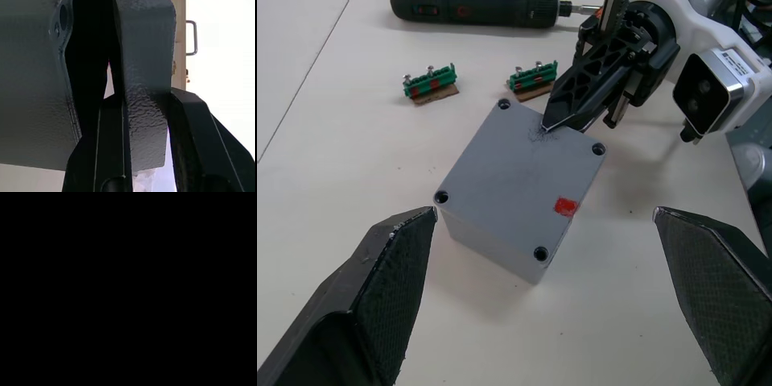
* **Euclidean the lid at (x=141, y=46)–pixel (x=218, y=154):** 35 millimeters
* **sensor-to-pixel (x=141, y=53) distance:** 85 millimeters
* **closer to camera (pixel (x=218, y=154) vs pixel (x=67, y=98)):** Pixel (x=218, y=154)
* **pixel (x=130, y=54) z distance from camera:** 85 millimeters
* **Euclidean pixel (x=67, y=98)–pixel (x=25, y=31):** 24 millimeters
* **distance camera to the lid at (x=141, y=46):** 83 millimeters
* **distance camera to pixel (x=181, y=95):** 93 millimeters
